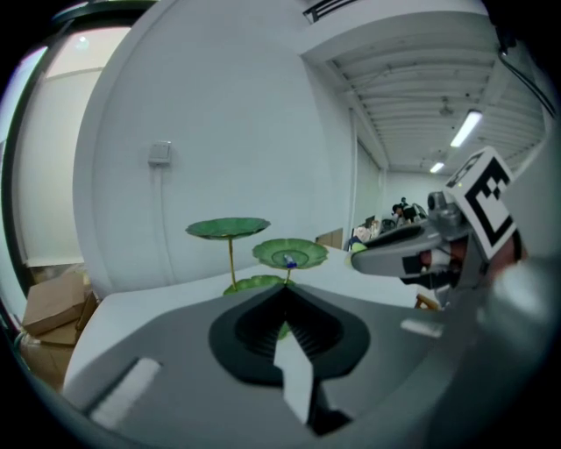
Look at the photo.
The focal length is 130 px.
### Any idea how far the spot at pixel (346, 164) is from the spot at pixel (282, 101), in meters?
They're about 1.135 m apart.

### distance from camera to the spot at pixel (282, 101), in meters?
0.696 m or so.

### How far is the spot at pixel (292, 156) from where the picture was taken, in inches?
I'd estimate 32.6 in.

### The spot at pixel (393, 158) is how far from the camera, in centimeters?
I'd say 349.9 cm.

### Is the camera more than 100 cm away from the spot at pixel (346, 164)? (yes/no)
Yes.

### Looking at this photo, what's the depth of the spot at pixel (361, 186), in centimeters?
Estimated at 260.2 cm.

